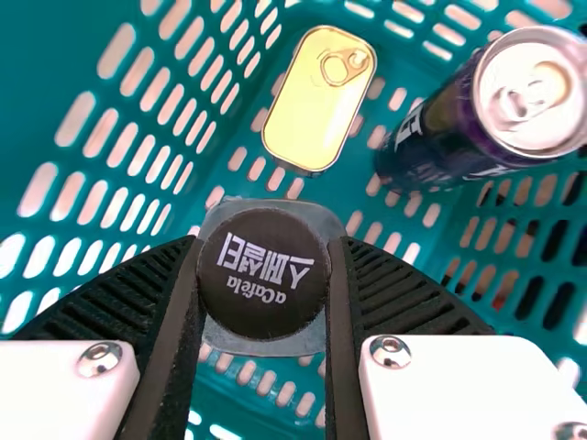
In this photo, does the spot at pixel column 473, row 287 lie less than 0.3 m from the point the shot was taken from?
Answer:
yes
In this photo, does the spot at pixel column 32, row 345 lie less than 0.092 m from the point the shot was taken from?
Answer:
yes
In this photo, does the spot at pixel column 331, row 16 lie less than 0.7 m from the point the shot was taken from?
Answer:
yes
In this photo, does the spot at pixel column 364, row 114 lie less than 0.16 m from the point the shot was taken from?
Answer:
no
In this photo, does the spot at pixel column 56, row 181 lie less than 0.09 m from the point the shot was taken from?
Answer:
no
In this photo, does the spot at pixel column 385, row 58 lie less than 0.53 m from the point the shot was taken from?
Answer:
yes
